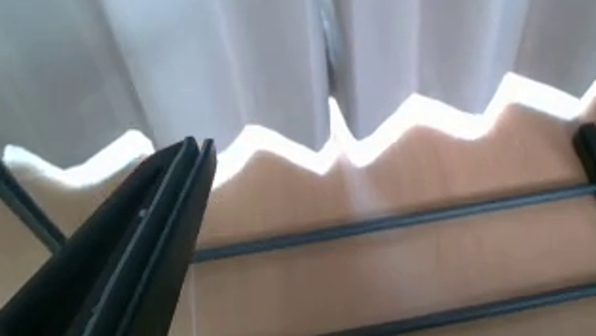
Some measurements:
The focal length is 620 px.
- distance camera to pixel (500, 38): 89.3 cm
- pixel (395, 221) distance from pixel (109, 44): 47.2 cm
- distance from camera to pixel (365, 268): 93.3 cm
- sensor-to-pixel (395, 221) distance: 95.9 cm
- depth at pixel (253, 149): 107.5 cm
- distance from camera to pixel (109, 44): 83.0 cm
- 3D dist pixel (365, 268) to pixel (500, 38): 39.8 cm
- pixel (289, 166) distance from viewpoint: 105.6 cm
